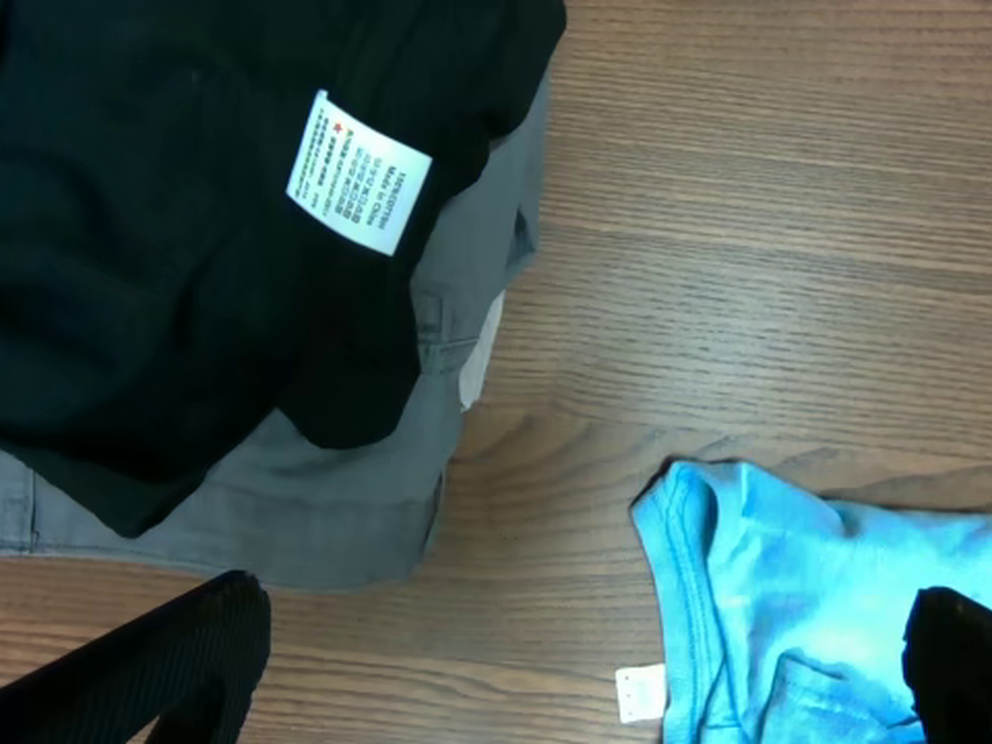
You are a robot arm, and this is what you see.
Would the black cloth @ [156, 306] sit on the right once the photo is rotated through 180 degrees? Yes
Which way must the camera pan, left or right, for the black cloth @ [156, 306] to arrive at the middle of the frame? Left
